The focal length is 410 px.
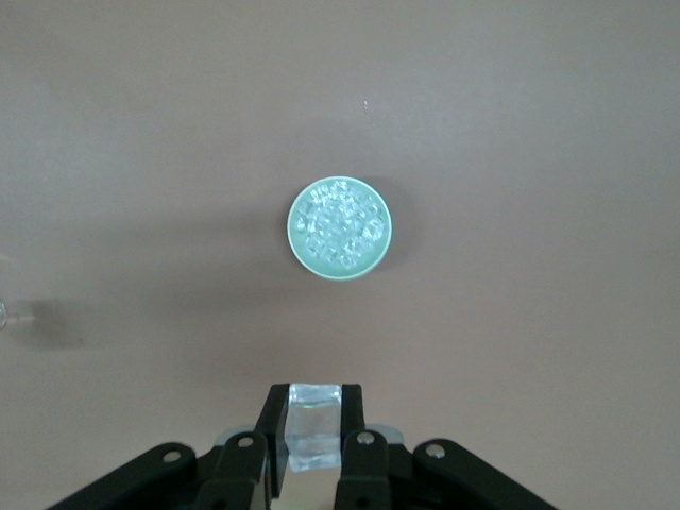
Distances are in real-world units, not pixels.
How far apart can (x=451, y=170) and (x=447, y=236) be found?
0.298ft

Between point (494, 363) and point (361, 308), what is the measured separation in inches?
8.70

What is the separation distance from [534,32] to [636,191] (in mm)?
256

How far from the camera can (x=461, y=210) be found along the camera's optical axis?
57.0 cm

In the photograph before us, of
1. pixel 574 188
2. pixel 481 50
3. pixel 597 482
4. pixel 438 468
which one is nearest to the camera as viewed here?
pixel 438 468

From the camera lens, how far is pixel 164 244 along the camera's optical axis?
1.943 feet

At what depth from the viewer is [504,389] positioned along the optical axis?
63.2 cm

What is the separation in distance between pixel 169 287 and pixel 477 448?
54.5 centimetres

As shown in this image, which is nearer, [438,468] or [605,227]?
[438,468]

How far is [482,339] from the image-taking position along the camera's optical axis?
0.61m

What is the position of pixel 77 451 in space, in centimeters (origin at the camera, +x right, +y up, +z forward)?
(-44.2, -32.4, 67.8)

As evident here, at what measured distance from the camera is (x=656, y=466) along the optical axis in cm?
65.8

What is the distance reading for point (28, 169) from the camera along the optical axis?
57.1 centimetres

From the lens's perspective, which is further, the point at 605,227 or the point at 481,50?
the point at 605,227

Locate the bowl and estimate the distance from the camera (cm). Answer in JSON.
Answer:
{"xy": [292, 227], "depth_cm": 53.9}

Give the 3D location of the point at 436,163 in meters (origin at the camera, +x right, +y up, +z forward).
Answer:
(0.127, 0.127, 0.557)

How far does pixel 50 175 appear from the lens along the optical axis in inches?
22.55

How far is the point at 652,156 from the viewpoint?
0.55 m
